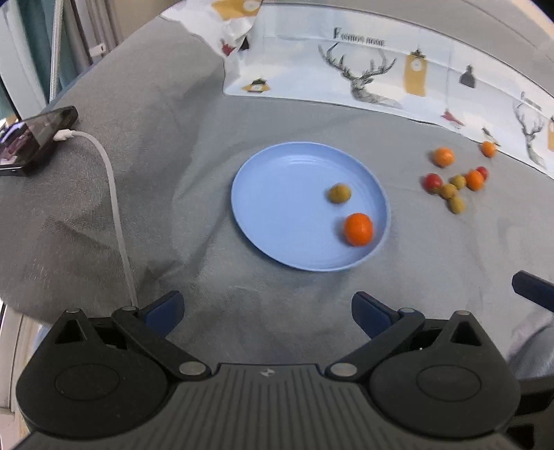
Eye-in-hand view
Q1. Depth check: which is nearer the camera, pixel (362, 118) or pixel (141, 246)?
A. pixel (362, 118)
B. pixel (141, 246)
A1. B. pixel (141, 246)

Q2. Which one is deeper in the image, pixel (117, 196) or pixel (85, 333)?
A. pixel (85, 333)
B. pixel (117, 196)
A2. B. pixel (117, 196)

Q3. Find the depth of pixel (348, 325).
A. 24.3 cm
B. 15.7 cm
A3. A. 24.3 cm

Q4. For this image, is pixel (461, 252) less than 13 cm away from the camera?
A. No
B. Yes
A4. A. No

